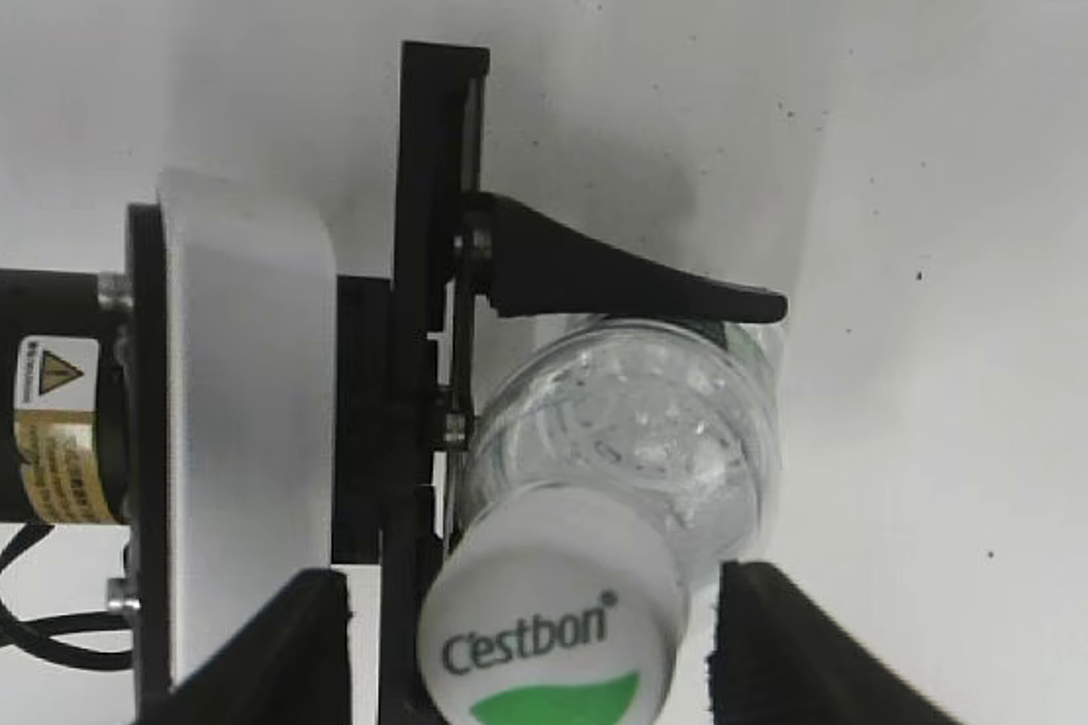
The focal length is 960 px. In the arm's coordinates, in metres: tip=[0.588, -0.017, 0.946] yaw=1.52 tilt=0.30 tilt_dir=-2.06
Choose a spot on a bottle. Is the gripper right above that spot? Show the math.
Bottle: at (638, 441)
Where the gripper would land: (535, 634)
Gap right in the image: about 0.004 m
Gap up in the image: about 0.010 m
Image right, in the arm's axes = (cos(yaw), sin(yaw)) = (cos(1.52), sin(1.52)) = (0.051, 0.999)
Image up, in the arm's axes = (-sin(yaw), cos(yaw)) = (-0.999, 0.051)
Move = gap right * image right + gap up * image up = 0.004 * (0.051, 0.999) + 0.010 * (-0.999, 0.051) = (-0.010, 0.005) m
New position = tip + move = (0.588, -0.017) + (-0.010, 0.005) = (0.578, -0.012) m
Distance to move = sqrt((-0.010)^2 + 0.005^2) = 0.011 m
Lined up (within 0.02 m)? 0.011 < 0.02, so yes
